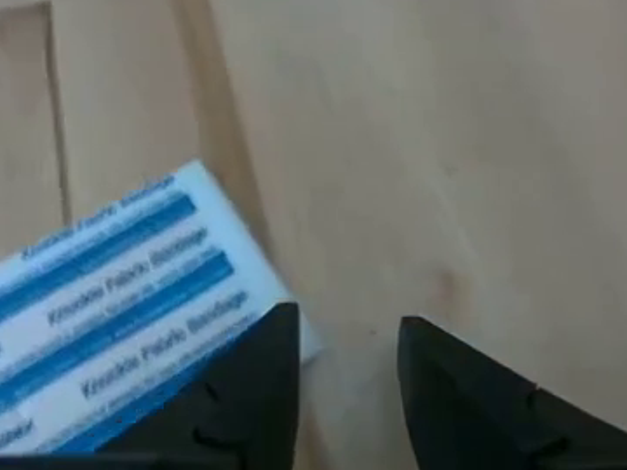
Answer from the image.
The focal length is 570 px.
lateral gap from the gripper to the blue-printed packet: left 0.063 metres
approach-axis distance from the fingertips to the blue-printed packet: 0.006 metres
